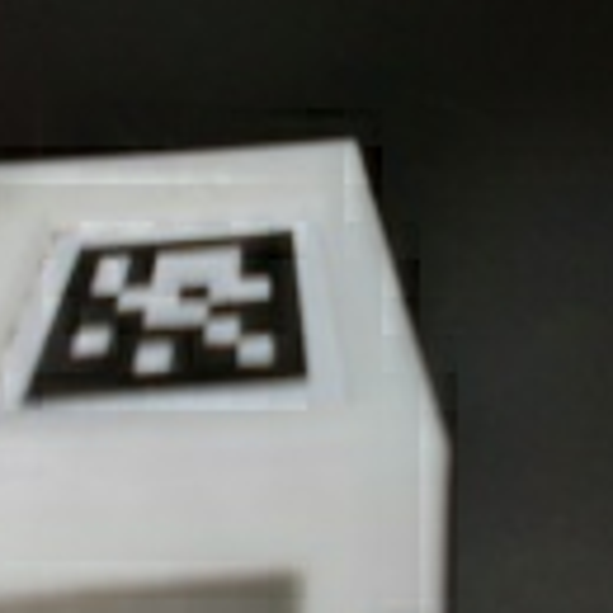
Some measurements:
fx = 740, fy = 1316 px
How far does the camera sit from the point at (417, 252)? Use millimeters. Somewhere near 101mm.
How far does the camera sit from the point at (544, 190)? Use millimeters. Somewhere near 99mm.
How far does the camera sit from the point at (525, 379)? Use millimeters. Somewhere near 104mm.
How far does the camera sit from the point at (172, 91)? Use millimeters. Somewhere near 98mm.
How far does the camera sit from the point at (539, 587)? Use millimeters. Somewhere near 110mm.
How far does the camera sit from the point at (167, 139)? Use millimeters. Somewhere near 99mm.
